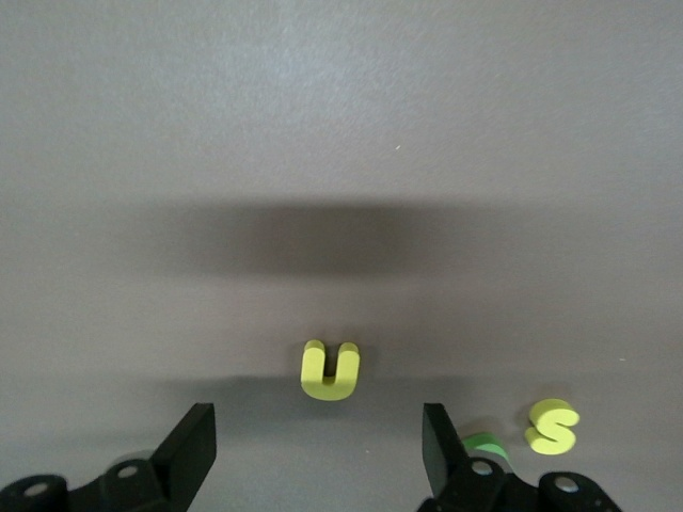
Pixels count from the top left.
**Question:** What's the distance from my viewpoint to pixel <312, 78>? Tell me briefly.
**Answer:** Depth: 0.148 m.

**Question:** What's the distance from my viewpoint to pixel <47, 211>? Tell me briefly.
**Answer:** Depth: 0.156 m.

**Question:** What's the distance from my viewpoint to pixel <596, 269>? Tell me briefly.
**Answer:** Depth: 0.172 m.

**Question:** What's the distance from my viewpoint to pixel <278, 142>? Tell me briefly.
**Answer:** Depth: 0.153 m.

